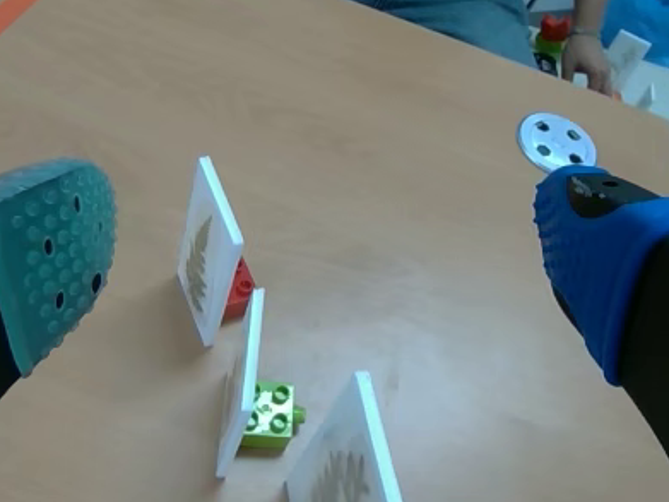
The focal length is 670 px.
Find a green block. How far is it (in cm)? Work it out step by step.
Location: (278, 417)
Edges: (268, 448), (285, 385)
Size in the image = sqrt((285 - 268)**2 + (448 - 385)**2) = 65 px
Real size ~ 3.6 cm
Depth = focal length * real size / size in the image = 670 * 3.6 / 65 = 37.1 cm
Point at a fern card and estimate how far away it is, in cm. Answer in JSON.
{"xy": [213, 244], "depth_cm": 36.3}
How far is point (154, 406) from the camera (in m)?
0.382
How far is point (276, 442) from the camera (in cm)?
38.0
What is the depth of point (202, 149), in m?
0.510
